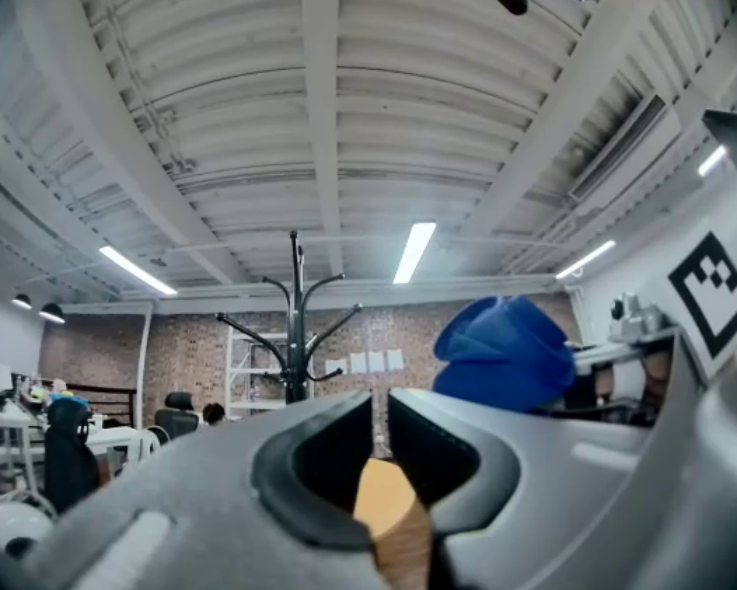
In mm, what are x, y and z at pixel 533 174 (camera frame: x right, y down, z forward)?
(1256, -910, 1227)

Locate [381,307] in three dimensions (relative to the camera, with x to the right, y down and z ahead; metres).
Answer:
(0.194, 0.184, 3.050)

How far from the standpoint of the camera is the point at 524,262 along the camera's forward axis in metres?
2.86

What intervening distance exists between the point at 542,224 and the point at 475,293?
1.44 meters

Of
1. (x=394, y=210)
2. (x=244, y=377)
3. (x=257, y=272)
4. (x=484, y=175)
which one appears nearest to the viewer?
(x=484, y=175)

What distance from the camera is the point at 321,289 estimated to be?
108.35 inches

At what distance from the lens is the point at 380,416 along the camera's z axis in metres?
2.48

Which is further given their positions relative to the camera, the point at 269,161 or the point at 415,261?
the point at 415,261

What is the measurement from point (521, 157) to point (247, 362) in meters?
3.67

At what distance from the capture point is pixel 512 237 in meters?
2.46

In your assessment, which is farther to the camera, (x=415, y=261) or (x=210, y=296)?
(x=210, y=296)

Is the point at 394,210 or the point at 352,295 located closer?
the point at 394,210

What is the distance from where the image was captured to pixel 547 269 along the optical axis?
3.22 meters

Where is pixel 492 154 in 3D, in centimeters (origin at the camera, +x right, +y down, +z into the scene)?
(101.5, -114.0, 138.1)

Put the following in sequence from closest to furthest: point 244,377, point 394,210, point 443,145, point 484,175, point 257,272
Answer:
point 443,145 < point 484,175 < point 394,210 < point 244,377 < point 257,272

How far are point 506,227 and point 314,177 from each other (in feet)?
7.54

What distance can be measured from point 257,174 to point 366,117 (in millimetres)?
950

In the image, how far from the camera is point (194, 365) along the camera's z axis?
97.42 inches

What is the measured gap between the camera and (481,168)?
152.2 cm

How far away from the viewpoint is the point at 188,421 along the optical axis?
4.178 feet

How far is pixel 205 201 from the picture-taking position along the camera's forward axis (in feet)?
5.11

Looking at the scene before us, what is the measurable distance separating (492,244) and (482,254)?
0.26m

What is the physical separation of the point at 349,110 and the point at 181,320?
141.89 inches
